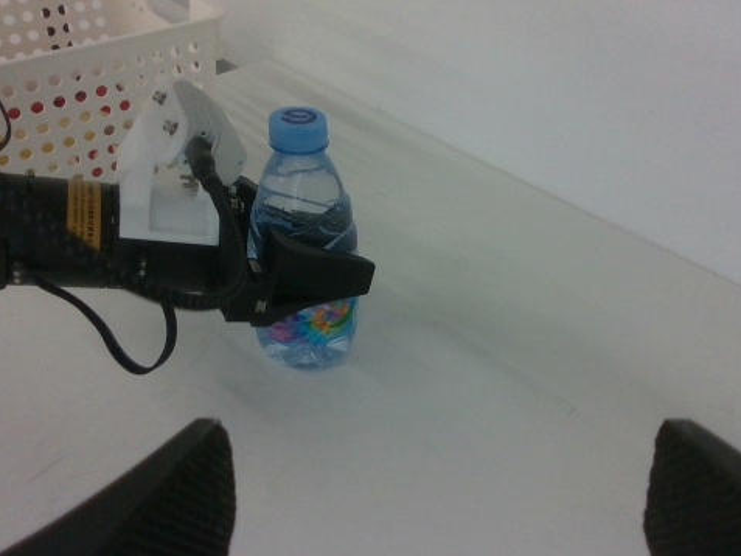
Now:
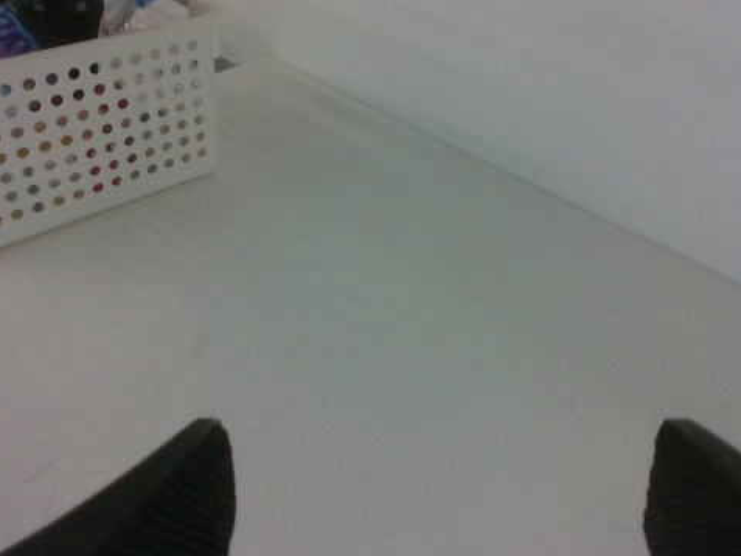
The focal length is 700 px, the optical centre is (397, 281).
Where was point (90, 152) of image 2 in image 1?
[92, 154]
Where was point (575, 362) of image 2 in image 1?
[576, 362]
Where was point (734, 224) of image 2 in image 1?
[735, 224]
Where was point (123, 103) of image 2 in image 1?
[125, 104]
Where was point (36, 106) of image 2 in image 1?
[38, 108]
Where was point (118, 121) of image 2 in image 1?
[120, 123]
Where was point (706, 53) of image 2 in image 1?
[706, 53]
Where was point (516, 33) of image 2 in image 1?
[517, 34]
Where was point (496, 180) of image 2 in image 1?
[497, 181]
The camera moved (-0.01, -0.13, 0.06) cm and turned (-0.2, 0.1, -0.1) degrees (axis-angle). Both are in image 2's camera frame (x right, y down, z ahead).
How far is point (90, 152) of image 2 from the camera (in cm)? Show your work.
In image 1: (92, 154)
Lens distortion: small
Corrected for the turn = (92, 154) rotated by (0.2, -0.1, 0.1) degrees = (91, 151)
Shift in x = 91 - 90 = 1 px, too small to triangulate
Depth by eye ~ 54.2 cm
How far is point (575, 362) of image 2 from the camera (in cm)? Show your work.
In image 1: (576, 362)
Lens distortion: small
Corrected for the turn = (576, 362) rotated by (0.2, -0.1, 0.1) degrees = (574, 360)
Shift in y = 360 - 362 = -2 px, too small to triangulate
Depth by eye ~ 49.3 cm
